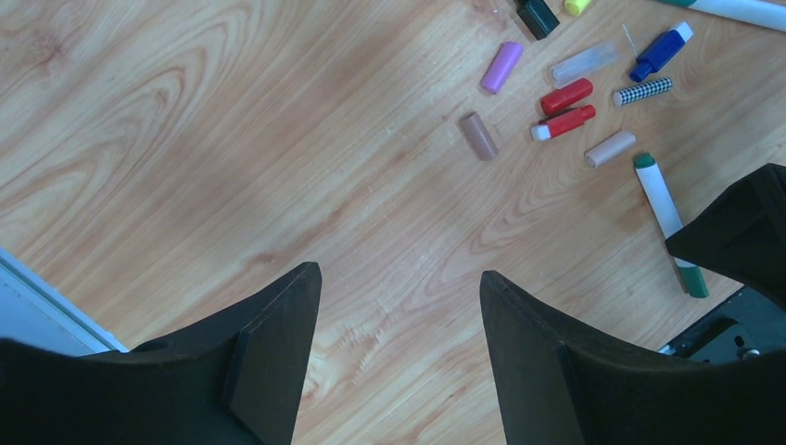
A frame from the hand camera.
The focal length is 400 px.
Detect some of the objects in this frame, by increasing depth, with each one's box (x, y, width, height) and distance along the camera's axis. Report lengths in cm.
purple cylinder: [481, 42, 43, 53]; 24.0 cm
blue marker cap: [629, 22, 64, 61]; 24.7 cm
brown cylinder: [459, 112, 40, 49]; 25.0 cm
red marker cap: [540, 78, 53, 38]; 25.0 cm
clear plastic tube: [550, 41, 67, 47]; 25.0 cm
black checkered cylinder: [613, 77, 60, 30]; 25.4 cm
dark green cap: [634, 153, 22, 16]; 26.9 cm

